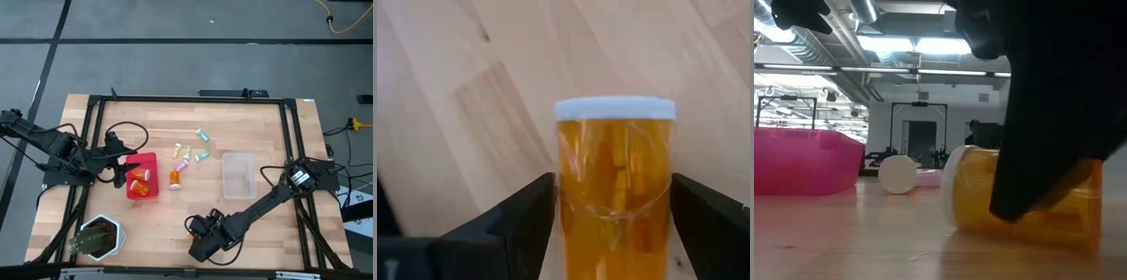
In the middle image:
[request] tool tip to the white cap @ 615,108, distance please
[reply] 3.7 centimeters
